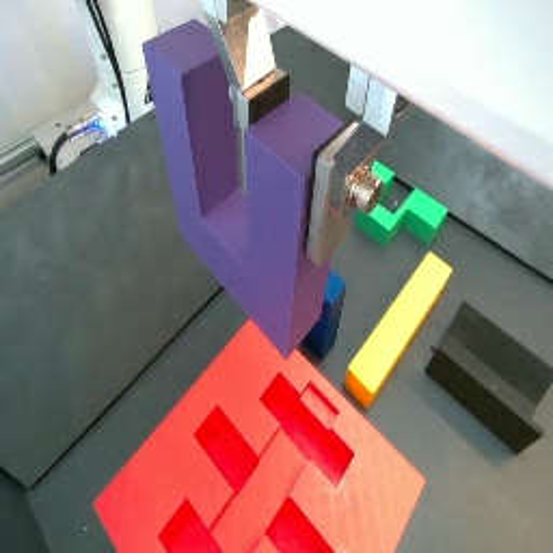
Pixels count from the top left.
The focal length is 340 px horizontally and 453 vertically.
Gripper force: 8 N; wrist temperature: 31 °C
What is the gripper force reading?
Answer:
The gripper force reads 8 N.
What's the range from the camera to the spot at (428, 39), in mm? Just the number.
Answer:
64
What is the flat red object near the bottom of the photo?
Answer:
It is a red board with several recesses cut into it.
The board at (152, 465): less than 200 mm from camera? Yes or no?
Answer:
no
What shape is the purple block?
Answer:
Like a letter U
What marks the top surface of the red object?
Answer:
Sunken rectangular recesses
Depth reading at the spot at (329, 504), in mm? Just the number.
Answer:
320
